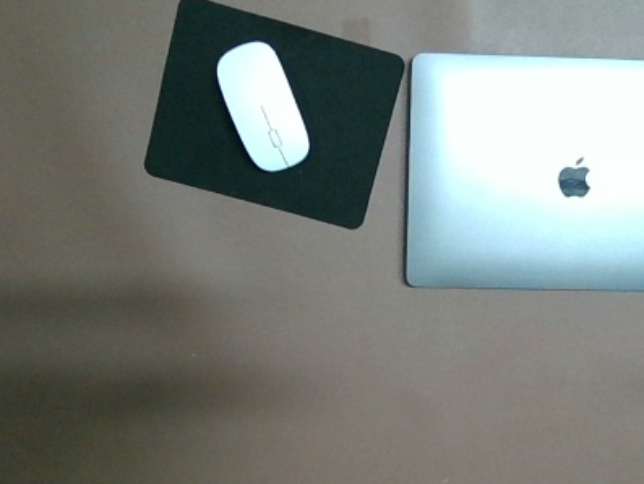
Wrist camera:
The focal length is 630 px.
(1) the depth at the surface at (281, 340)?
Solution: That's 613 millimetres.
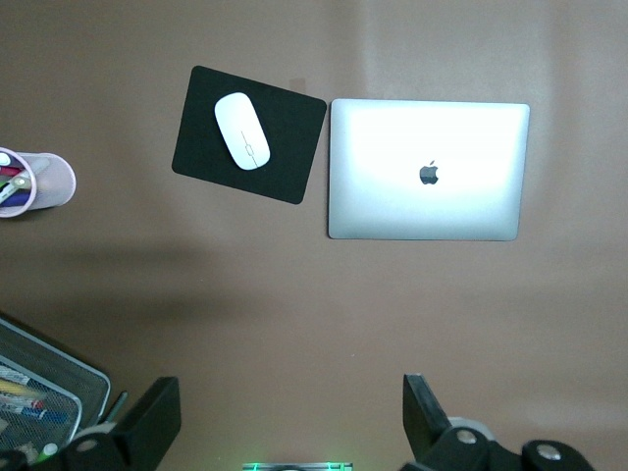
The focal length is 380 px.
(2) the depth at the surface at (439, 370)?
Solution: That's 653 millimetres.
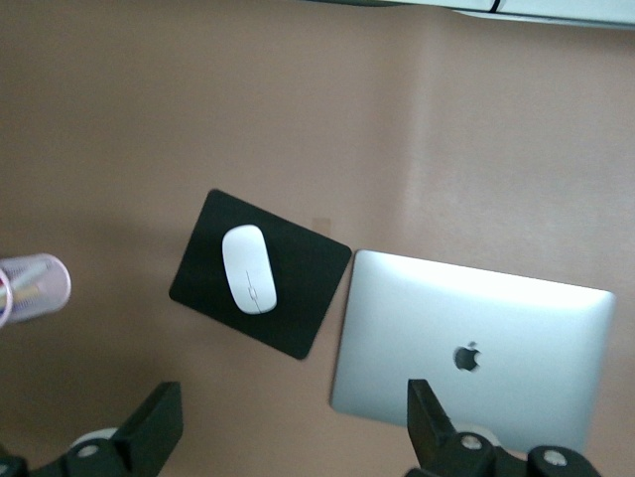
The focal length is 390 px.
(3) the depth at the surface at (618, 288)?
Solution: That's 448 millimetres.
